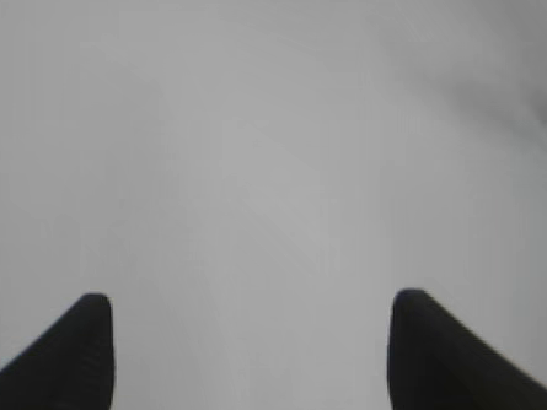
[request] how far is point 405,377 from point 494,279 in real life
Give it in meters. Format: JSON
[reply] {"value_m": 0.335}
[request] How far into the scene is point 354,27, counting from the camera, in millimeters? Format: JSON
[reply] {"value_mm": 592}
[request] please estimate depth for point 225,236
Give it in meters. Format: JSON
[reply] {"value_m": 0.449}
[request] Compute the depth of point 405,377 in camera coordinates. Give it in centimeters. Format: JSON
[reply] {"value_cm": 11.1}
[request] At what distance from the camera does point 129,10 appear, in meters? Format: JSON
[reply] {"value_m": 0.628}
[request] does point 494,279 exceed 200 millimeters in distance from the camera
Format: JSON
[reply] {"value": true}
